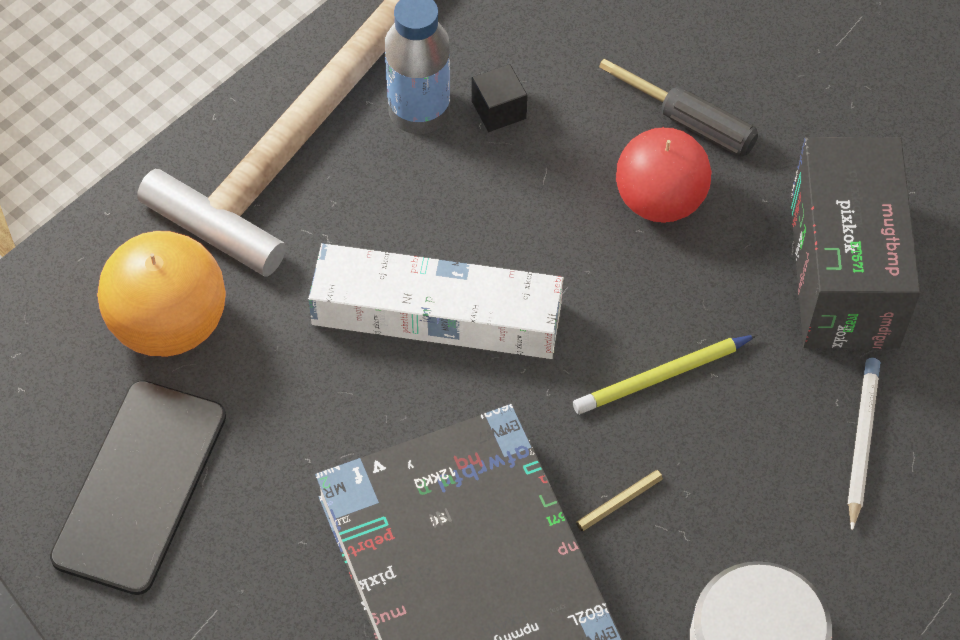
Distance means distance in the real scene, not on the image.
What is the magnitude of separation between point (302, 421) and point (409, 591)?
0.16 metres

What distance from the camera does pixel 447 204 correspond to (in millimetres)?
1439

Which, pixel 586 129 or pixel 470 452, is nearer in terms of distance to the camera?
pixel 470 452

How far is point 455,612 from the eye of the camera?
1.25 meters

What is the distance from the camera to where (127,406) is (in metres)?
1.35

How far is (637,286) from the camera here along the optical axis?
55.35 inches

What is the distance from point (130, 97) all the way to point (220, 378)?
132.8cm

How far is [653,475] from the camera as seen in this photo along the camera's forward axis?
4.347 feet

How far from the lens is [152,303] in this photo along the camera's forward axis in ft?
4.31

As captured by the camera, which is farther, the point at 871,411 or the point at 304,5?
the point at 304,5

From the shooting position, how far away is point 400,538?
4.171 ft

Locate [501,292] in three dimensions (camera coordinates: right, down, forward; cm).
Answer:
(1.4, -1.8, 136.1)

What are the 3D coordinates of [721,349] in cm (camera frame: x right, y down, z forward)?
(16.3, 2.0, 137.0)

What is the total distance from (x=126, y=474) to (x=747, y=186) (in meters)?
0.48

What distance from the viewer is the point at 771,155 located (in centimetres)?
146.2

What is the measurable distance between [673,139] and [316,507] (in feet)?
1.16

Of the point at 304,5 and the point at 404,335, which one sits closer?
the point at 404,335

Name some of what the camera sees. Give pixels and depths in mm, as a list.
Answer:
- pen [659,374]: 1360 mm
- pencil [863,438]: 1337 mm
